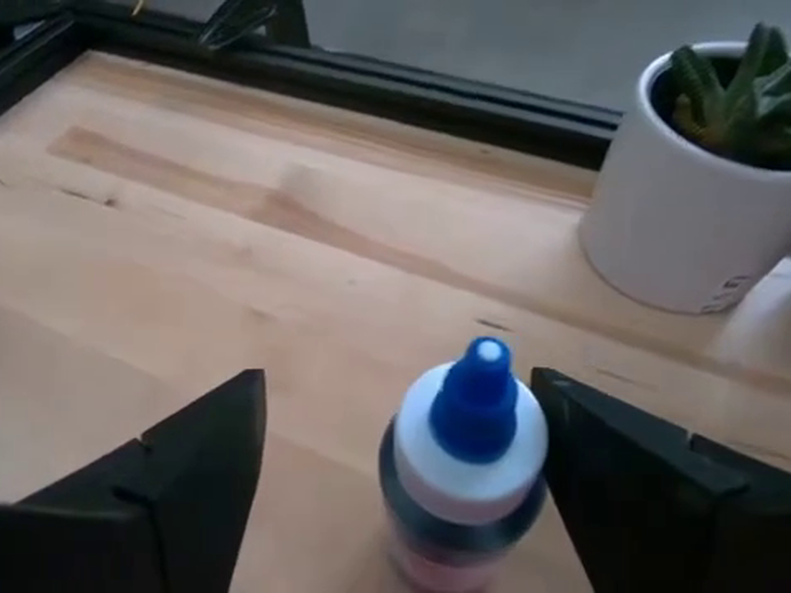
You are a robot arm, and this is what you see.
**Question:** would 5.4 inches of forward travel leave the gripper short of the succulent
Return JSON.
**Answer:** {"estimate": false}

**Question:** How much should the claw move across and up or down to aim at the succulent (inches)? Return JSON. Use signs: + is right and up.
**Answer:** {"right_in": 4.0, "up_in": 2.0}

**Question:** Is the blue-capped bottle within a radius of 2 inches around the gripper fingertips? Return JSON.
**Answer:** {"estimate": true}

